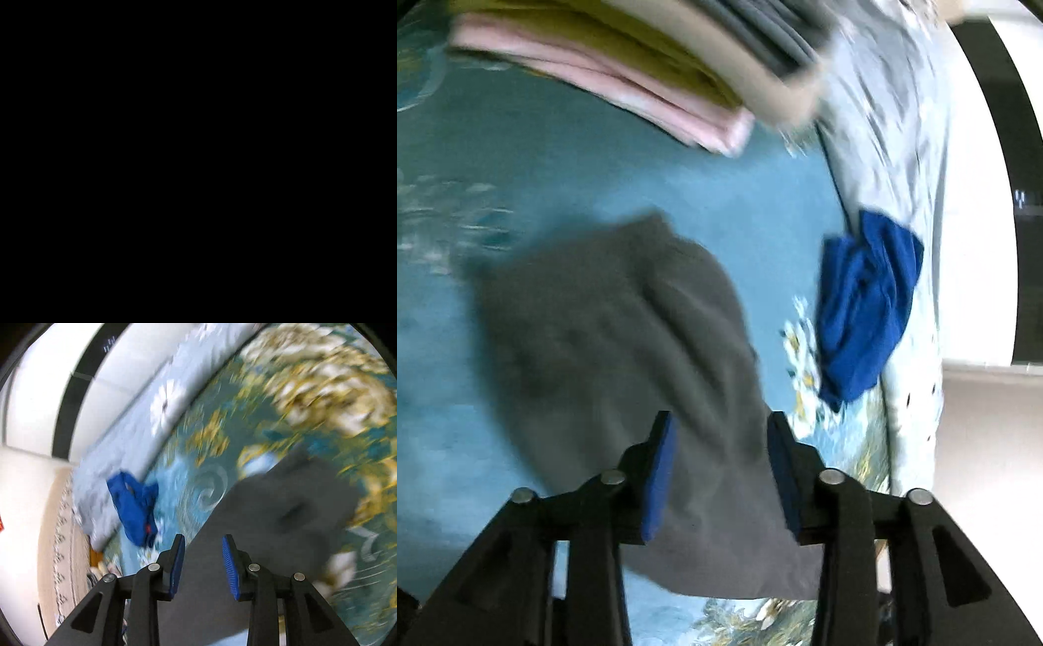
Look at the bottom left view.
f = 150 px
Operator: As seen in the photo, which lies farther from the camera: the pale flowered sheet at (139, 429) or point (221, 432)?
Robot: pale flowered sheet at (139, 429)
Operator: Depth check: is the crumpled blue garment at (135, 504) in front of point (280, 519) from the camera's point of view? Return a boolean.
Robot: false
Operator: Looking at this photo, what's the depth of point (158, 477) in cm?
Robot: 43.7
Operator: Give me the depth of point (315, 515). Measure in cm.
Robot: 13.1
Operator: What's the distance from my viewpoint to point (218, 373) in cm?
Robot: 31.3
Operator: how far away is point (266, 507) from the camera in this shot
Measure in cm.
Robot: 17.3
